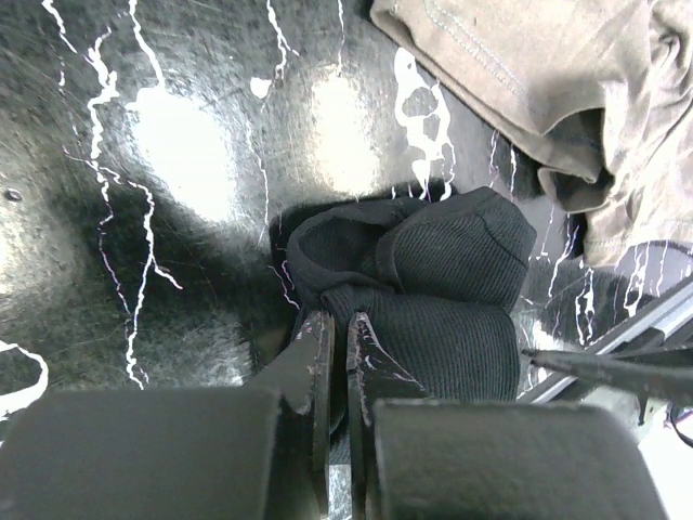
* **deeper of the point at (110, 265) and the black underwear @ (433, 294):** black underwear @ (433, 294)
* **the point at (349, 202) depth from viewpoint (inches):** 6.0
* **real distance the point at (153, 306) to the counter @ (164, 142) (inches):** 1.9
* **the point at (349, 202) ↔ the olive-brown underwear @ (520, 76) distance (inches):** 3.7
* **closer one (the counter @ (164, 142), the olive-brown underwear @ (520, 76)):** counter
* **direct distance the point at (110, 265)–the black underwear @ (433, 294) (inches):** 4.5
